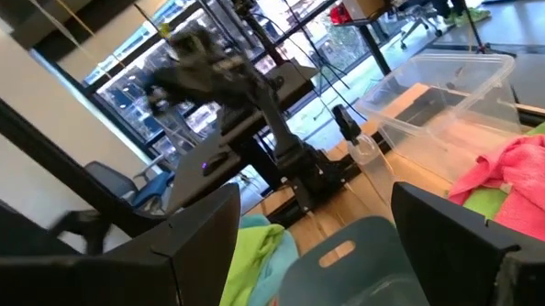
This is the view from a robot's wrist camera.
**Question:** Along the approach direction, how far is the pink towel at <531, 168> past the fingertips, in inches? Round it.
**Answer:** 10 in.

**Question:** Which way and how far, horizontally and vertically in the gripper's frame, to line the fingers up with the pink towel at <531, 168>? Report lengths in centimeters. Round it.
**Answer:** Right 30 cm, then down 11 cm.

